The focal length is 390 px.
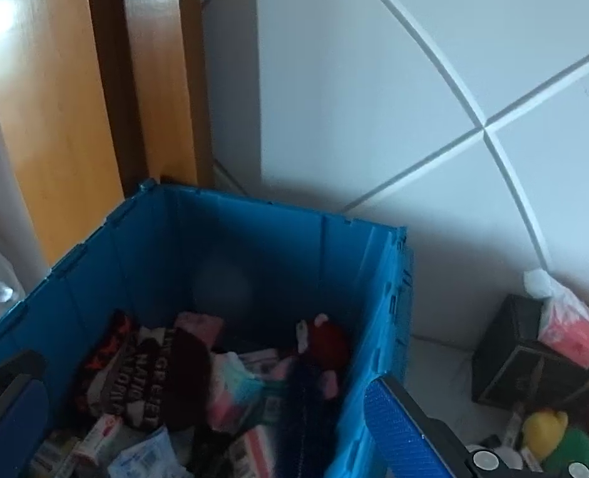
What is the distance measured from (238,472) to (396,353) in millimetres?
228

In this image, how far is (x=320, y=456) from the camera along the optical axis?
0.376 m

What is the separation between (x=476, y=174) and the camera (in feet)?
1.838

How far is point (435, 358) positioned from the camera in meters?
0.714

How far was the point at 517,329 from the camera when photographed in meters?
0.553

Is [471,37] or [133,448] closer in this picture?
[133,448]

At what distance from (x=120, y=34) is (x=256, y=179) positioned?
0.342 m

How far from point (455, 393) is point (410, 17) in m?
0.630

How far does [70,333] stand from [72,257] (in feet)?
0.330

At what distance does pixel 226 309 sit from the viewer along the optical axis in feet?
2.253

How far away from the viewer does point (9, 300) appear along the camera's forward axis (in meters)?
0.873

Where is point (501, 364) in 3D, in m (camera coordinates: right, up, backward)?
(0.366, -0.200, -0.570)

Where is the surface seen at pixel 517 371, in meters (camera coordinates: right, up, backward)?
(0.400, -0.212, -0.559)

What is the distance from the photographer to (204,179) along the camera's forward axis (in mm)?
610

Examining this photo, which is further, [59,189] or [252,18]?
[59,189]

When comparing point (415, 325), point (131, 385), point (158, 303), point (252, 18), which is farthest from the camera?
point (415, 325)

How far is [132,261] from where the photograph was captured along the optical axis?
537mm

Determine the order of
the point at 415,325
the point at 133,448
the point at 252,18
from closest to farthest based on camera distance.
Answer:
the point at 133,448, the point at 252,18, the point at 415,325

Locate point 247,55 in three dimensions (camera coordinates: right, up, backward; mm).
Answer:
(-61, 291, -559)

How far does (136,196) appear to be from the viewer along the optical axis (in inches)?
21.22

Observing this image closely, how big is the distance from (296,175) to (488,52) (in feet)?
1.258

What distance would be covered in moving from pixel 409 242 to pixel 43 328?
583 millimetres

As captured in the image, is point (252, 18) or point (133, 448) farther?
point (252, 18)
